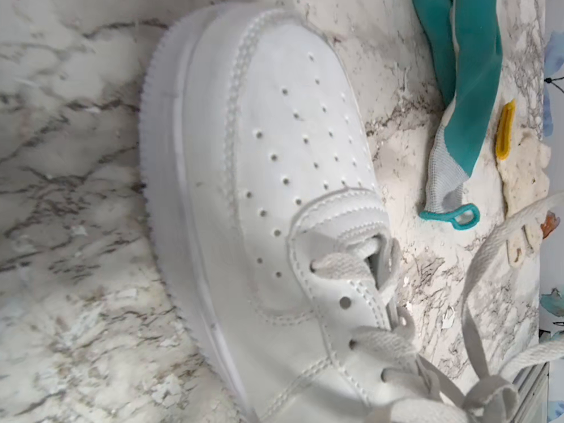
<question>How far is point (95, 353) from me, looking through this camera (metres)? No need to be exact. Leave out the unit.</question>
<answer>0.15</answer>
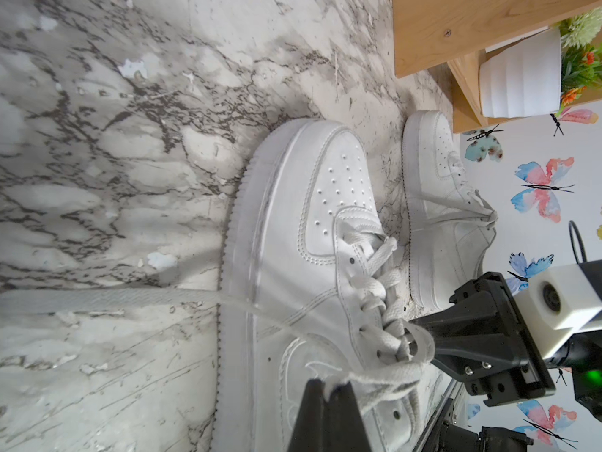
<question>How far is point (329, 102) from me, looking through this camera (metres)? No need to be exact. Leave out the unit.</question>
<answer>0.27</answer>
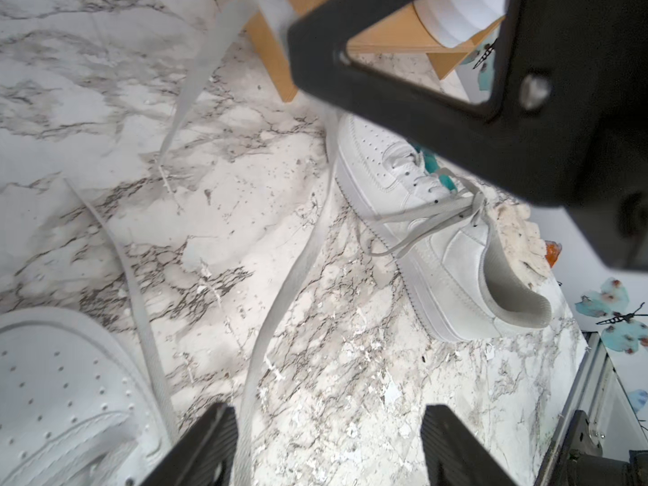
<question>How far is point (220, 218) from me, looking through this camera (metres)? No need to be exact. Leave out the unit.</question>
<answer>0.26</answer>
